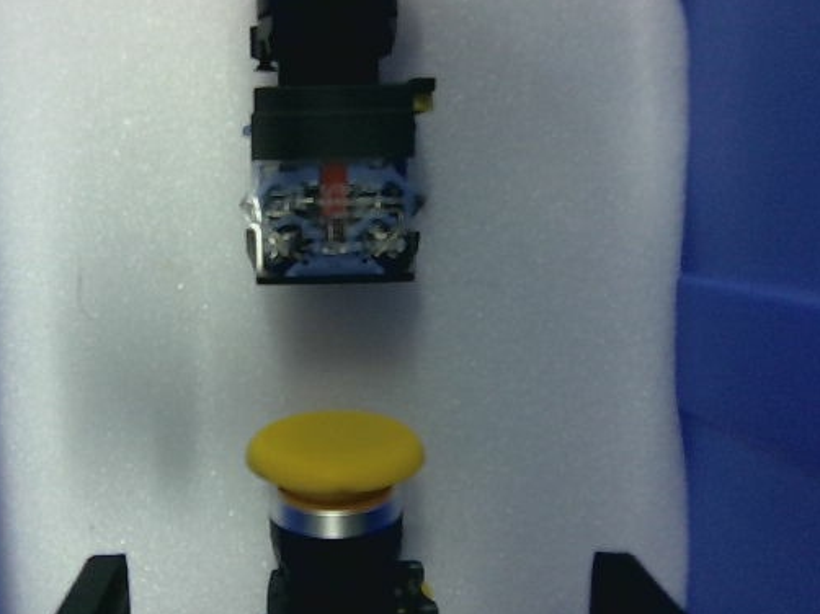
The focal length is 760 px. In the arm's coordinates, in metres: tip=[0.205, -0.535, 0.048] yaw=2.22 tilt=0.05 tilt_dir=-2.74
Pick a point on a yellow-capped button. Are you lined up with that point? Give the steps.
Yellow-capped button: at (324, 456)
Spot straight below the gripper: (366, 568)
Offset right in the image ~ -0.009 m
Offset up in the image ~ 0.023 m
Image right, in the arm's axes = (cos(yaw), sin(yaw)) = (cos(2.22), sin(2.22)) = (-0.605, 0.797)
Image up, in the arm's axes = (-sin(yaw), cos(yaw)) = (-0.797, -0.605)
Move = offset right * image right + offset up * image up = -0.009 * (-0.605, 0.797) + 0.023 * (-0.797, -0.605) = (-0.013, -0.021) m
Goal = tip + move = (0.205, -0.535) + (-0.013, -0.021) = (0.192, -0.556) m
Distance to move = sqrt((-0.013)**2 + (-0.021)**2) = 0.025 m
Lined up (within 0.02 m)? 0.025 >= 0.02, so no
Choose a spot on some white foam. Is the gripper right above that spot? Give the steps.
White foam: at (142, 358)
Spot straight below the gripper: (366, 568)
Offset right in the image ~ -0.051 m
Offset up in the image ~ 0.041 m
Image right, in the arm's axes = (cos(yaw), sin(yaw)) = (cos(2.22), sin(2.22)) = (-0.605, 0.797)
Image up, in the arm's axes = (-sin(yaw), cos(yaw)) = (-0.797, -0.605)
Move = offset right * image right + offset up * image up = -0.051 * (-0.605, 0.797) + 0.041 * (-0.797, -0.605) = (-0.002, -0.065) m
Goal = tip + move = (0.205, -0.535) + (-0.002, -0.065) = (0.203, -0.600) m
Distance to move = sqrt((-0.002)**2 + (-0.065)**2) = 0.065 m
Lined up (within 0.02 m)? 0.065 >= 0.02, so no
